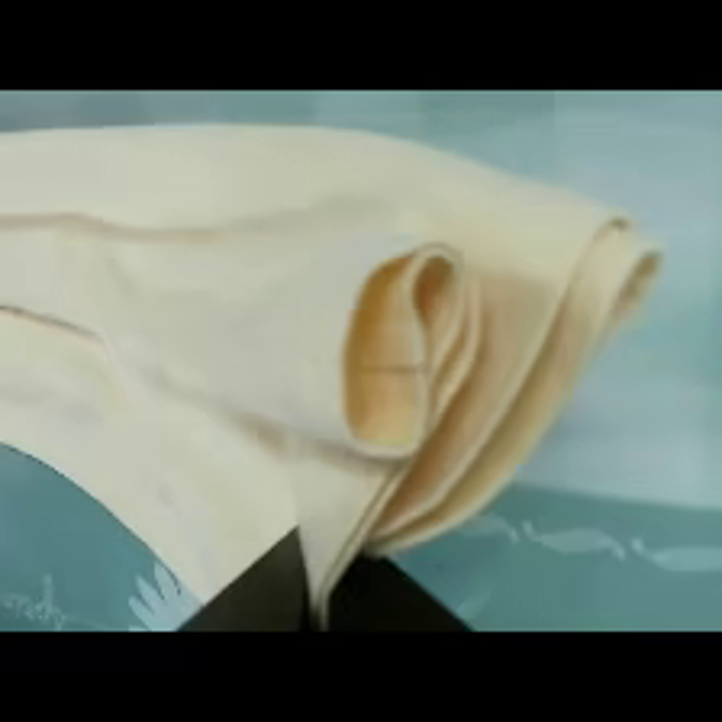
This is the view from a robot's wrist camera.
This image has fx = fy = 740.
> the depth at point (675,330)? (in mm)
211mm
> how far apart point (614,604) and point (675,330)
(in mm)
100mm
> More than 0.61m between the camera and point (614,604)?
No
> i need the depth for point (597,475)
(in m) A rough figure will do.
0.24m
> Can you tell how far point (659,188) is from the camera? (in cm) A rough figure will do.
20cm
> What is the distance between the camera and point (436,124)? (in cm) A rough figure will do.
23cm
